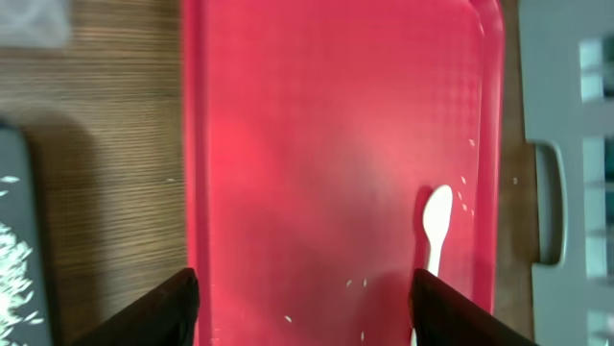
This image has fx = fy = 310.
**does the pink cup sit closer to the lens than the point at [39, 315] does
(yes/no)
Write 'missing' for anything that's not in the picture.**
missing

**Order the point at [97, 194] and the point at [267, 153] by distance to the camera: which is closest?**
point at [97, 194]

